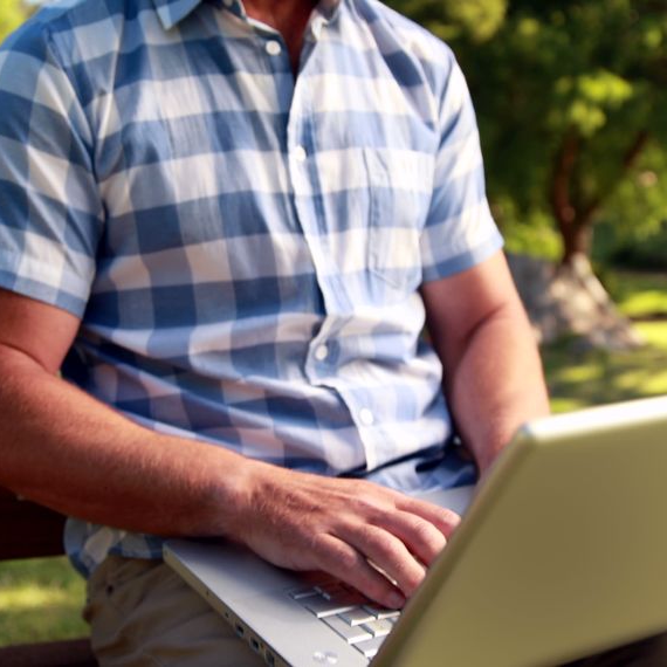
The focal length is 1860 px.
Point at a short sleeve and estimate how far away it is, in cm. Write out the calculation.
Pixel: (27, 180)
Edge pixels: (25, 27), (31, 297)
Apparent size = √((31 - 25)² + (297 - 27)²) = 270 px
Physical size ≈ 24.2 cm
Distance from the camera = focal length · physical size / apparent size = 1860 · 24.2 / 270 = 166.7 cm
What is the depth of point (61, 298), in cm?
167.7
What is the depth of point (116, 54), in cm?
173.1
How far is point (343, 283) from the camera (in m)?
1.790
